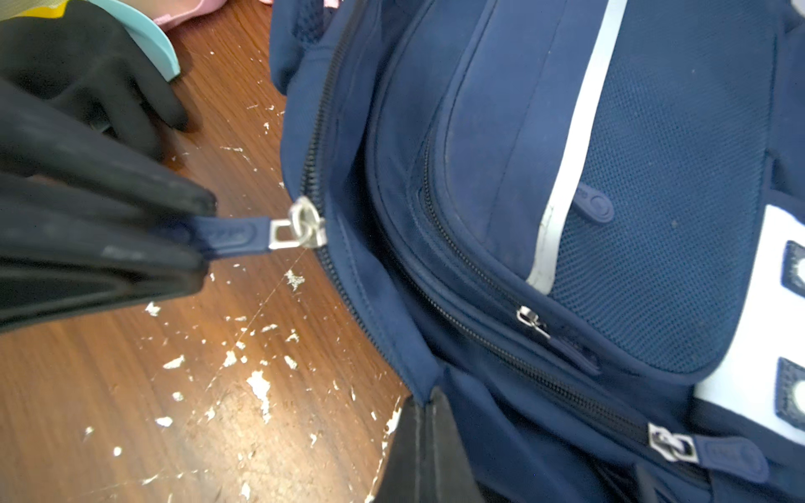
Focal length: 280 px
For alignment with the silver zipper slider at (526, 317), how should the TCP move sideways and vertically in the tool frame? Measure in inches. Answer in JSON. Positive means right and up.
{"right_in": 2.1, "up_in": 0.4}
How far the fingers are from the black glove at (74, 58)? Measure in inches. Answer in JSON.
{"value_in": 12.4}
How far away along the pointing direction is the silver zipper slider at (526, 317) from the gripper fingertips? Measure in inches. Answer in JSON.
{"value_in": 1.2}
